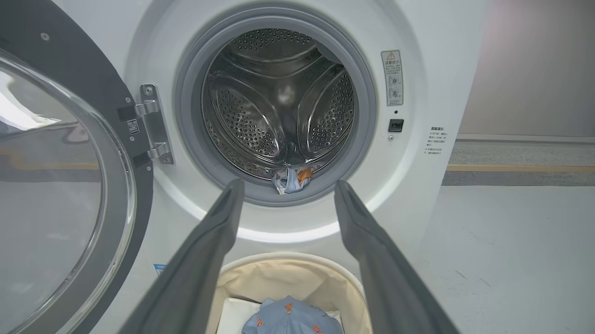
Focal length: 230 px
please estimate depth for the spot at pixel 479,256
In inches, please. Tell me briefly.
In this image, the depth of the spot at pixel 479,256 is roughly 28.7 in.
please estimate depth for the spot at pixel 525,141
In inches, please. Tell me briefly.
In this image, the depth of the spot at pixel 525,141 is roughly 51.2 in.
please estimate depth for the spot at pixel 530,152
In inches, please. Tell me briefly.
In this image, the depth of the spot at pixel 530,152 is roughly 46.9 in.
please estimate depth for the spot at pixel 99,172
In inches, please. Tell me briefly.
In this image, the depth of the spot at pixel 99,172 is roughly 11.2 in.
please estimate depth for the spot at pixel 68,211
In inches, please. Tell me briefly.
In this image, the depth of the spot at pixel 68,211 is roughly 10.3 in.
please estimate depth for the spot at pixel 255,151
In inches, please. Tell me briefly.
In this image, the depth of the spot at pixel 255,151 is roughly 18.8 in.
